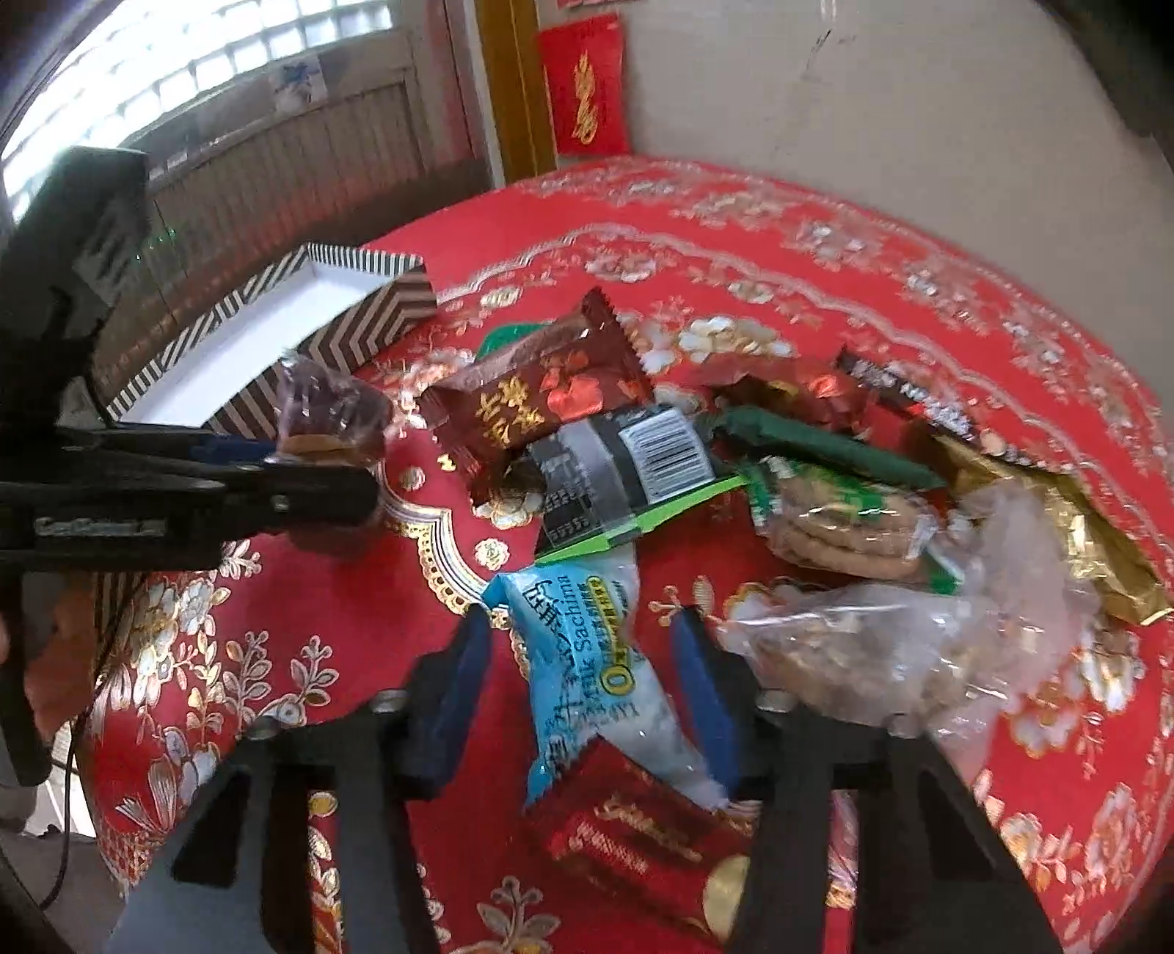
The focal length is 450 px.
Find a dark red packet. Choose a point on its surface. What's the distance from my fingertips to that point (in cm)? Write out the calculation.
Where the fingertips would meet: at (585, 620), depth ≈ 12.9 cm
Dark red packet: at (572, 369), depth ≈ 15.2 cm
Forward = object depth - fingertip depth = 15.2 - 12.9 = 2.3 cm
Right of the fingertips ≈ -0.4 cm
Down from the fingertips ≈ -8.0 cm
Straight-line distance = √(forward² + right² + down²) = √(2.3² + (-0.4)² + (-8.0)²) = 8.3 cm
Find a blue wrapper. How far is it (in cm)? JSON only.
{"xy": [593, 684], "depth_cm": 9.7}
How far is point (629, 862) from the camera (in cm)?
7.3
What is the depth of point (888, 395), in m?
0.171
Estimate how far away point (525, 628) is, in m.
0.119
